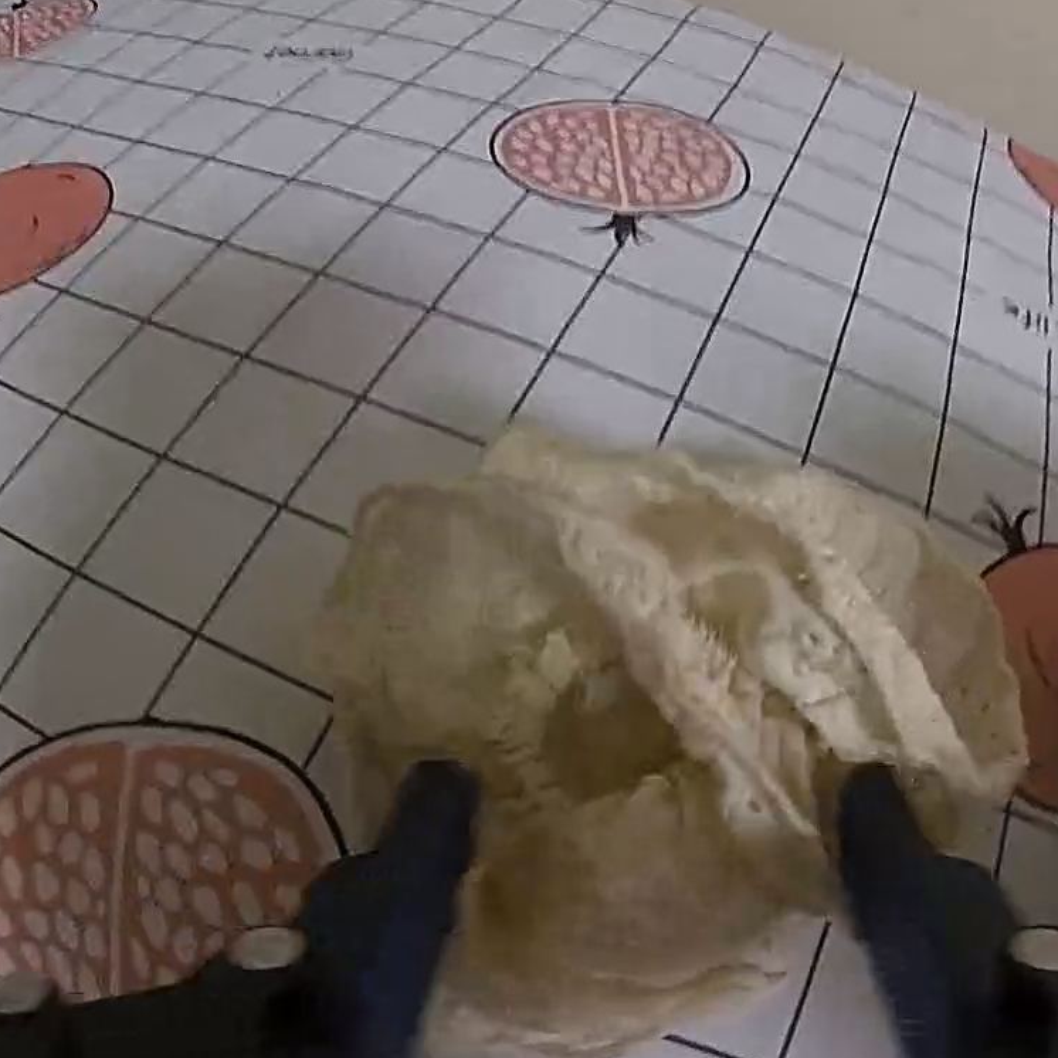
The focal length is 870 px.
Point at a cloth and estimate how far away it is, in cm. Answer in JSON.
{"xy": [663, 653], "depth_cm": 10.6}
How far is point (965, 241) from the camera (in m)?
0.242
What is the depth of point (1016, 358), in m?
0.217
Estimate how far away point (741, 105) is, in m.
0.257
